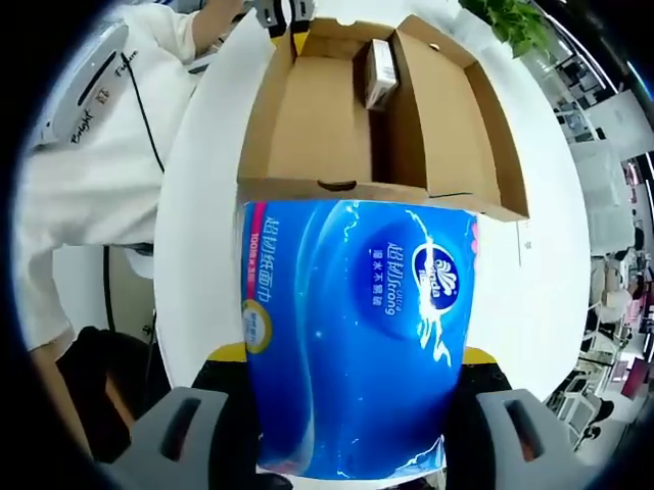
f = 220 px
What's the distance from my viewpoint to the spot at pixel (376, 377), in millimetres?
about 61 millimetres

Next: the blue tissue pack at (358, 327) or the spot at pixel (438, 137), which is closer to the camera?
the blue tissue pack at (358, 327)

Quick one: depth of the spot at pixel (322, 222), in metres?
about 0.068 metres

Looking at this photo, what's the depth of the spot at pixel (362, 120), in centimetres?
about 25.7 centimetres

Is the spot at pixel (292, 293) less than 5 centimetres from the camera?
no

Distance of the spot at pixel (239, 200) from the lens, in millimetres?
about 227 millimetres

